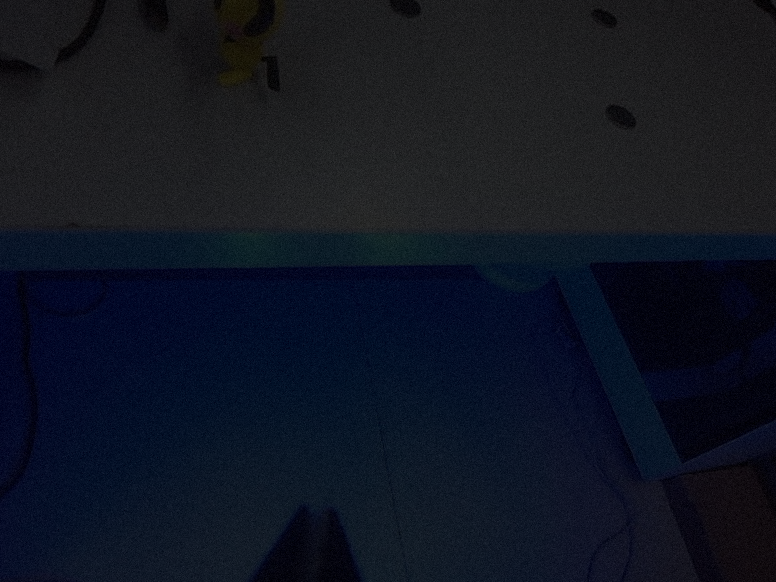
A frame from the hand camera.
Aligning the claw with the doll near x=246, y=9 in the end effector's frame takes 4.6 centimetres left and 5.2 centimetres up.
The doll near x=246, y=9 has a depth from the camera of 25.2 centimetres.
